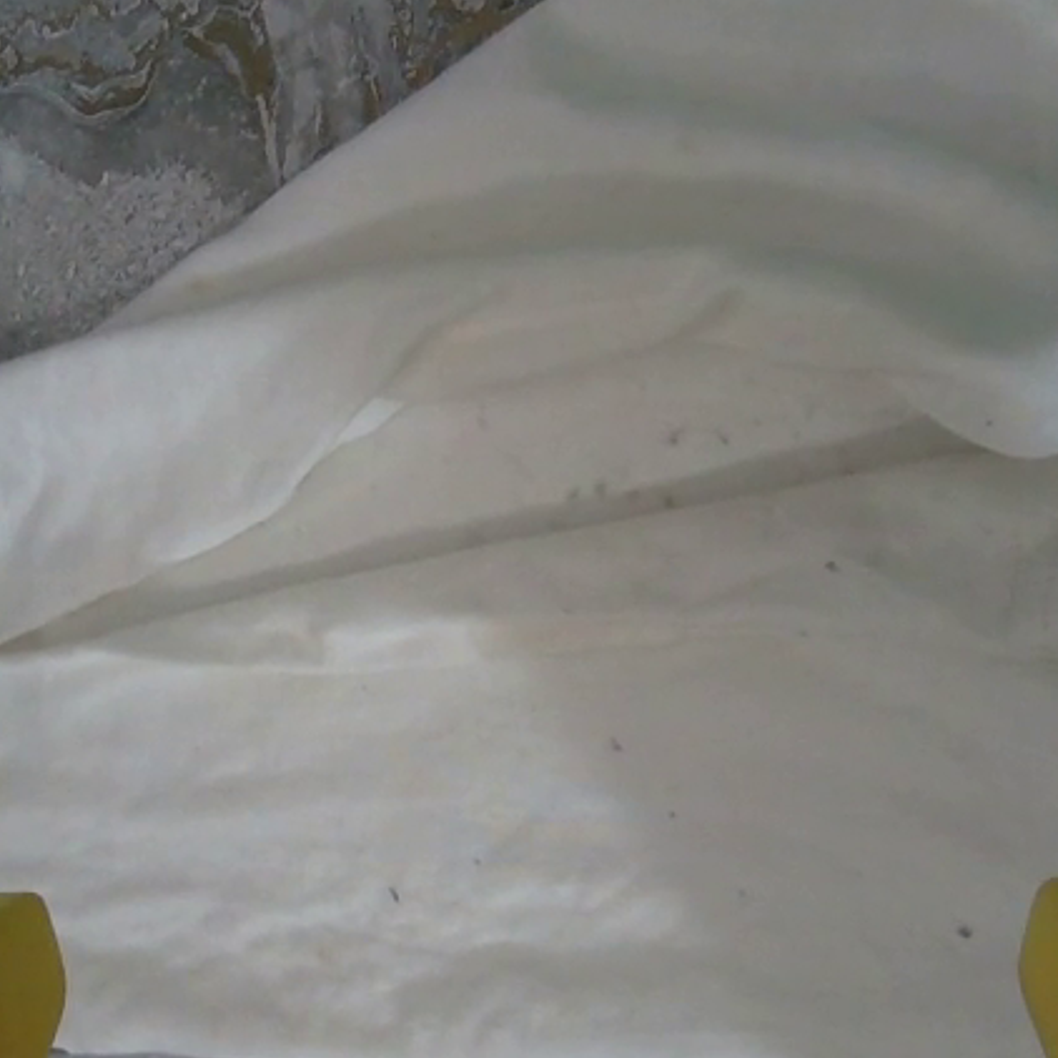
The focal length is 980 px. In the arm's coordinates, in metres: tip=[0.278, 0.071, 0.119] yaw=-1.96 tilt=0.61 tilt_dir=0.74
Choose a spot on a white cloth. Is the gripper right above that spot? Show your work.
White cloth: pixel (587, 600)
Spot straight below the gripper: (841, 655)
Gap right in the picture ~ -0.052 m
Gap up in the picture ~ 0.005 m
Picture right, in the arm's axes = (cos(yaw), sin(yaw)) = (cos(-1.96), sin(-1.96)) = (-0.379, -0.925)
Picture up, in the arm's axes = (-sin(yaw), cos(yaw)) = (0.925, -0.379)
Move = gap right * picture right + gap up * picture up = -0.052 * (-0.379, -0.925) + 0.005 * (0.925, -0.379) = (0.024, 0.046) m
New position = tip + move = (0.278, 0.071) + (0.024, 0.046) = (0.302, 0.117) m
Length of the move = sqrt(0.024**2 + 0.046**2) = 0.052 m
Lined up (within 0.02 m)? 0.052 >= 0.02, so no
